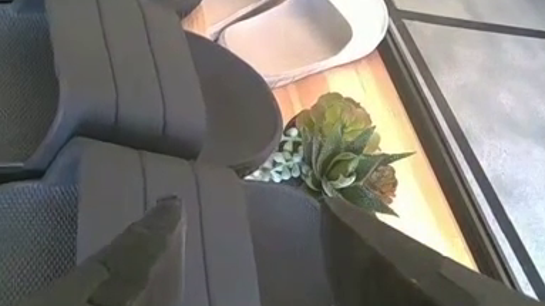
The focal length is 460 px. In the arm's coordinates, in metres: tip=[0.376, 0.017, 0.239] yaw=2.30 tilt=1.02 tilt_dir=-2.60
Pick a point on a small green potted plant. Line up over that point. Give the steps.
Small green potted plant: pixel (329, 160)
Spot straight below the gripper: (199, 290)
Offset right in the image ≈ 0.132 m
Offset up in the image ≈ 0.150 m
Image right, in the arm's axes = (cos(yaw), sin(yaw)) = (cos(2.30), sin(2.30)) = (-0.666, 0.746)
Image up, in the arm's axes = (-sin(yaw), cos(yaw)) = (-0.746, -0.666)
Move = offset right × image right + offset up × image up = 0.132 × (-0.666, 0.746) + 0.150 × (-0.746, -0.666) = (-0.200, -0.001) m
Target = tip + move = (0.376, 0.017) + (-0.200, -0.001) = (0.176, 0.016) m
Distance to move = √((-0.200)² + (-0.001)²) = 0.200 m
Lined up to begin with (within 0.02 m)? 0.200 ≥ 0.02, so no
